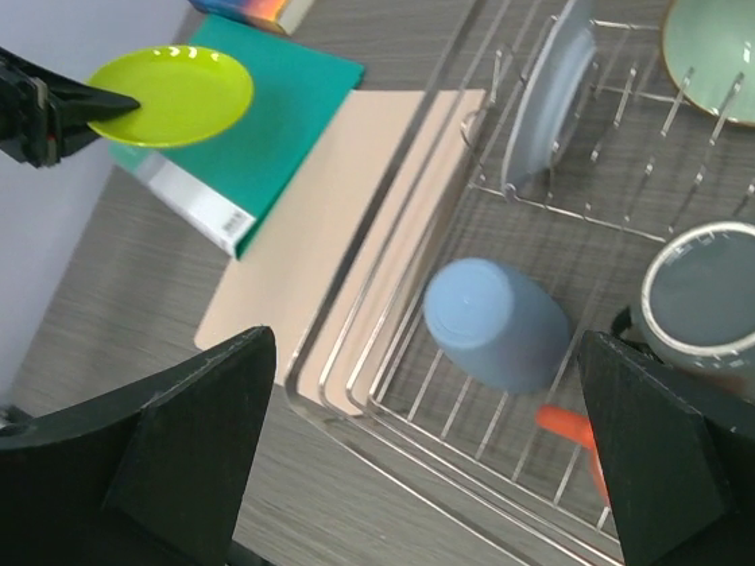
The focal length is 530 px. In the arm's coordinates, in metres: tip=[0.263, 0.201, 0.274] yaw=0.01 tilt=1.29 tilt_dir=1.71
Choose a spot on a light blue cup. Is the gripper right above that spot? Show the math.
Light blue cup: pixel (492, 320)
Where the gripper would land: (561, 422)
Error right in the picture: about -0.020 m
Error up in the picture: about 0.046 m
Picture right, in the arm's axes = (cos(yaw), sin(yaw)) = (cos(0.01), sin(0.01)) = (1.000, 0.010)
Picture up, in the arm's axes = (-sin(yaw), cos(yaw)) = (-0.010, 1.000)
Move = error right * picture right + error up * picture up = -0.020 * (1.000, 0.010) + 0.046 * (-0.010, 1.000) = (-0.020, 0.046) m
Target = tip + move = (0.263, 0.201) + (-0.020, 0.046) = (0.243, 0.247) m
Length of the move = sqrt((-0.020)^2 + 0.046^2) = 0.050 m
Lined up (within 0.02 m)? 0.050 >= 0.02, so no
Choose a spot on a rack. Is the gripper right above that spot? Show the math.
Rack: pixel (649, 166)
Where the gripper would land: (561, 422)
Error right in the picture: about 0.071 m
Error up in the picture: about 0.194 m
Picture right, in the arm's axes = (cos(yaw), sin(yaw)) = (cos(0.01), sin(0.01)) = (1.000, 0.010)
Picture up, in the arm's axes = (-sin(yaw), cos(yaw)) = (-0.010, 1.000)
Move = error right * picture right + error up * picture up = 0.071 * (1.000, 0.010) + 0.194 * (-0.010, 1.000) = (0.069, 0.195) m
Target = tip + move = (0.263, 0.201) + (0.069, 0.195) = (0.332, 0.396) m
Length of the move = sqrt(0.069^2 + 0.195^2) = 0.207 m
Lined up (within 0.02 m)? 0.207 >= 0.02, so no
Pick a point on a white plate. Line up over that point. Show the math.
White plate: pixel (568, 54)
Where the gripper would land: (561, 422)
Error right in the picture: about 0.036 m
Error up in the picture: about 0.209 m
Picture right, in the arm's axes = (cos(yaw), sin(yaw)) = (cos(0.01), sin(0.01)) = (1.000, 0.010)
Picture up, in the arm's axes = (-sin(yaw), cos(yaw)) = (-0.010, 1.000)
Move = error right * picture right + error up * picture up = 0.036 * (1.000, 0.010) + 0.209 * (-0.010, 1.000) = (0.034, 0.209) m
Target = tip + move = (0.263, 0.201) + (0.034, 0.209) = (0.297, 0.410) m
Length of the move = sqrt(0.034^2 + 0.209^2) = 0.212 m
Lined up to begin with (within 0.02 m)? 0.212 >= 0.02, so no
